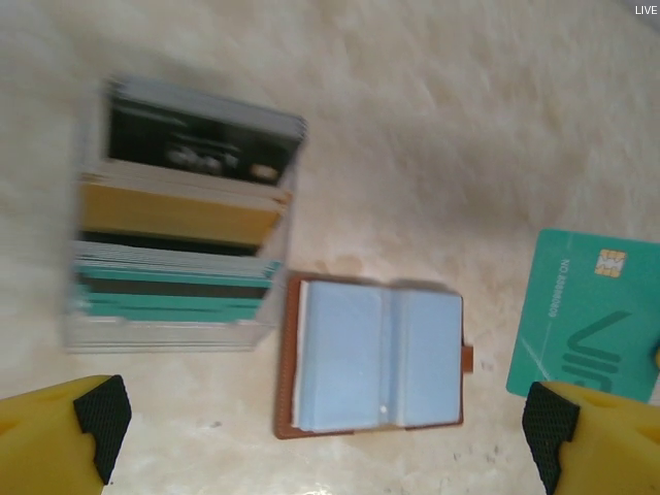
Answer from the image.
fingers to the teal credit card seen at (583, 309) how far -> Looks like 129 mm.
